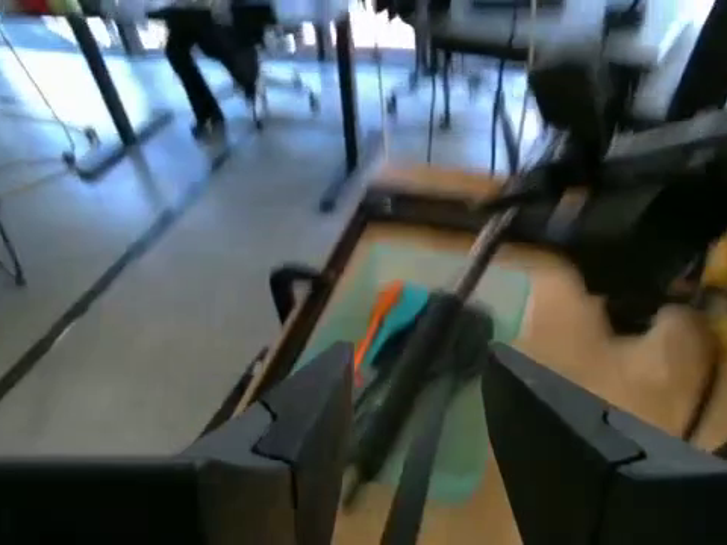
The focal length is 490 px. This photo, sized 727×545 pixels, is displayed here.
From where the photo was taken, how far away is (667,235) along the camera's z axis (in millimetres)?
236

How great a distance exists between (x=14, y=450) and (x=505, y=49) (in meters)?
1.64

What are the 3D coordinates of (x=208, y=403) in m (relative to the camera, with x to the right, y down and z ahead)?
(-0.471, 0.398, 1.488)

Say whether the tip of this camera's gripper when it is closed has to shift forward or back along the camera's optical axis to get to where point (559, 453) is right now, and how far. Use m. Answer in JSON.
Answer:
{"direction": "back", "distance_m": 0.040}

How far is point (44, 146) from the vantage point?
2843mm

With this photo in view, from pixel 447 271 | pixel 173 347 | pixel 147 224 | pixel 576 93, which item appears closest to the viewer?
pixel 576 93

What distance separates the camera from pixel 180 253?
6.758 ft

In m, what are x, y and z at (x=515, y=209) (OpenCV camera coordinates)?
(0.099, -0.041, 0.316)

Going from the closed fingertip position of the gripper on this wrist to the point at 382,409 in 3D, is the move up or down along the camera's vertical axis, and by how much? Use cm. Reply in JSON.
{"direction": "down", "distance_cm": 9.9}

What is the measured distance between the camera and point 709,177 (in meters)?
0.24

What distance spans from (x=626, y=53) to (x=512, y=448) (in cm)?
89.6

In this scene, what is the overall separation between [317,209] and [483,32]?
1440 millimetres

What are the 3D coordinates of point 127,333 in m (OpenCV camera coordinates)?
(-0.827, 0.216, 1.726)

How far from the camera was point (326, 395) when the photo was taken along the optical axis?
3.00 inches

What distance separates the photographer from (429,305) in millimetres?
571

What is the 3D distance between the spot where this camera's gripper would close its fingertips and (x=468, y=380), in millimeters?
418

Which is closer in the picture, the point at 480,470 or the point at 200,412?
the point at 480,470

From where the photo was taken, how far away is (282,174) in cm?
249.1

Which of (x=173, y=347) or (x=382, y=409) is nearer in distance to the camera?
(x=382, y=409)

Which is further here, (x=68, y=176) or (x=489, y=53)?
(x=68, y=176)

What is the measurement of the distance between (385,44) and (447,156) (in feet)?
2.84

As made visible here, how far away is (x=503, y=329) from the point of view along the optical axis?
1.822ft

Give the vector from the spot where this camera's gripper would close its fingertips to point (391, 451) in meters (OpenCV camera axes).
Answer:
(0.012, 0.131, 0.302)

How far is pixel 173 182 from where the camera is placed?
250.1cm

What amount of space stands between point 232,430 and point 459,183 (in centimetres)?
74.1

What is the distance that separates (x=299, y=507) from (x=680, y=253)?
245 mm

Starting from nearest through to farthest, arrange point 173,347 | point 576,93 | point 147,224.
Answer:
point 576,93 → point 173,347 → point 147,224
